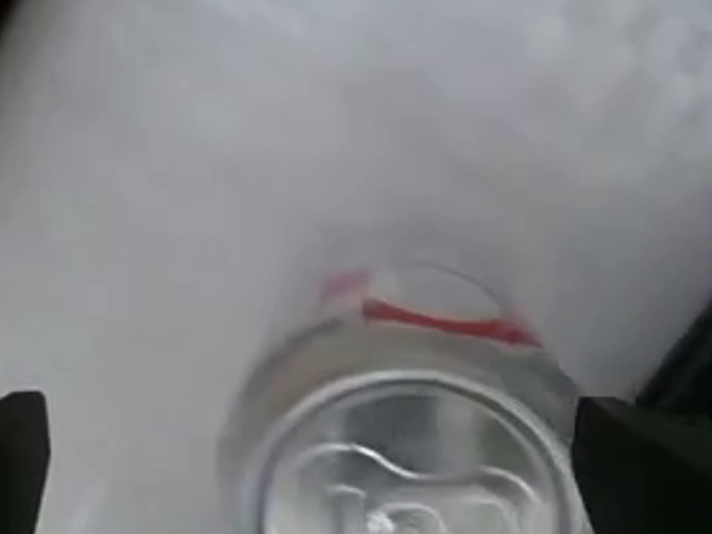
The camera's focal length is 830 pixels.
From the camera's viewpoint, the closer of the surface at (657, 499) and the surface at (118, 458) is the surface at (657, 499).
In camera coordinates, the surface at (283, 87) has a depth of 241 millimeters.
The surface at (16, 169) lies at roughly 246 millimeters from the camera.
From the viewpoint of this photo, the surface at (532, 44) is 238 millimeters away.
